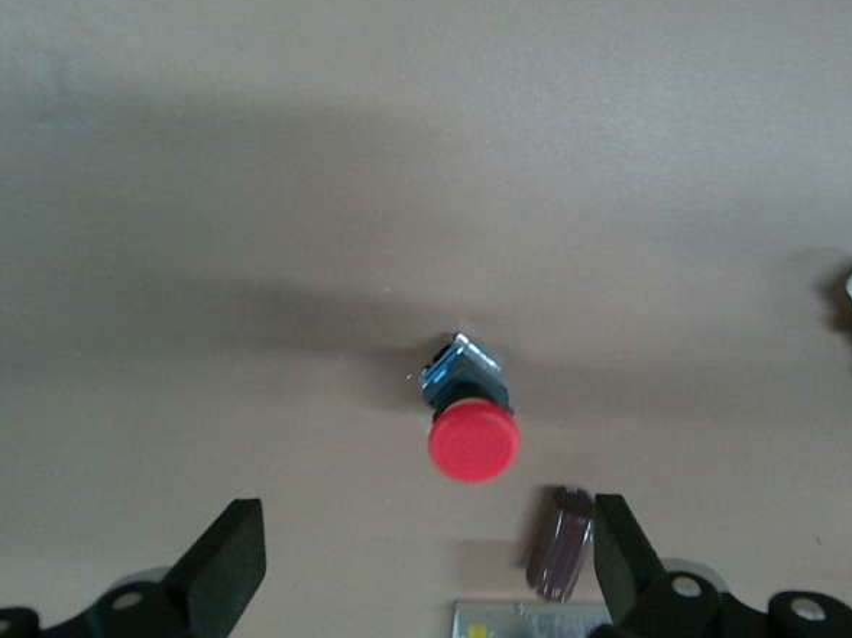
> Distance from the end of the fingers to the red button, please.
6.5 cm.
